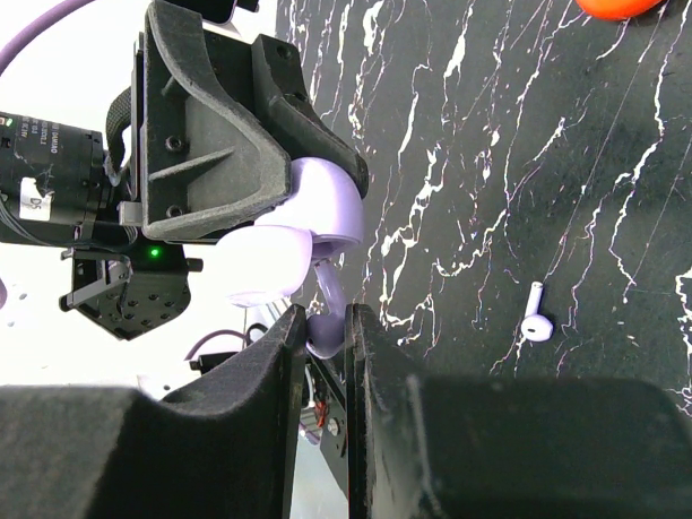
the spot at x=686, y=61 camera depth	0.181 meters
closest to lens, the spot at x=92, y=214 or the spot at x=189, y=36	The spot at x=189, y=36
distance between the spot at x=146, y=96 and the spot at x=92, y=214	0.097 meters
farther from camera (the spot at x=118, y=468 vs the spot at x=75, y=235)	The spot at x=75, y=235
